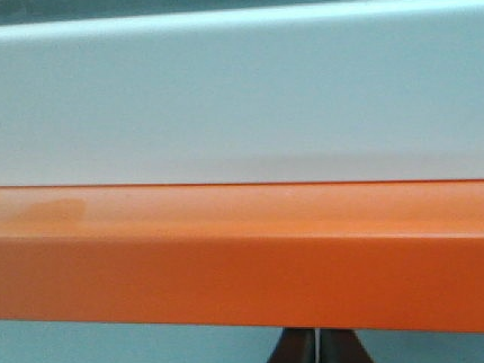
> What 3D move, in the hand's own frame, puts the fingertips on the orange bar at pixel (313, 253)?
left by 0.000 m, up by 0.027 m, back by 0.003 m
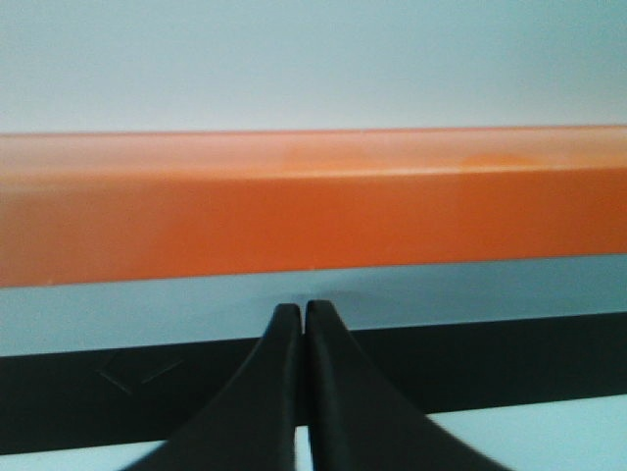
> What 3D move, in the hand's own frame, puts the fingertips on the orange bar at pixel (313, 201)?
right by 0.001 m, up by 0.040 m, back by 0.010 m
